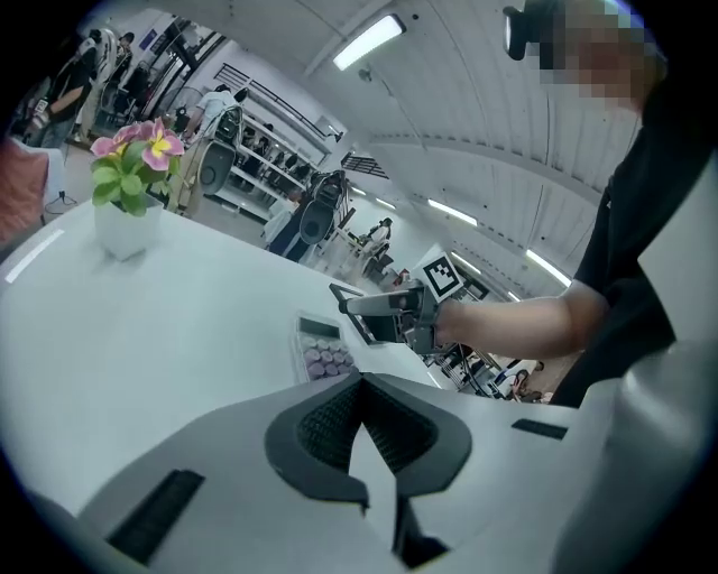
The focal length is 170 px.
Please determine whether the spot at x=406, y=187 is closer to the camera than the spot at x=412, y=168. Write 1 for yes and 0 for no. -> 0
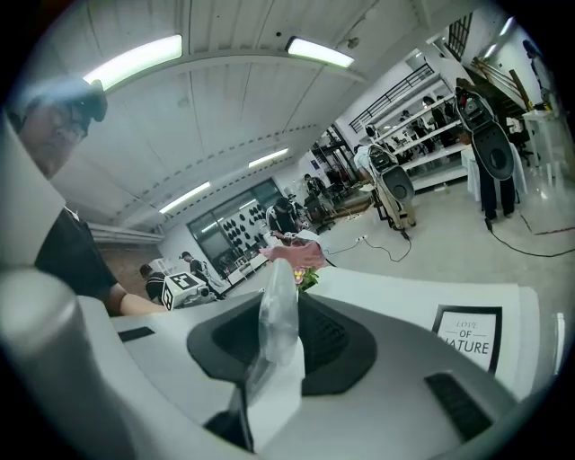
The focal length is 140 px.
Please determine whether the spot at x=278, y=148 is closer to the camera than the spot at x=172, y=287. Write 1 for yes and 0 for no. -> 0
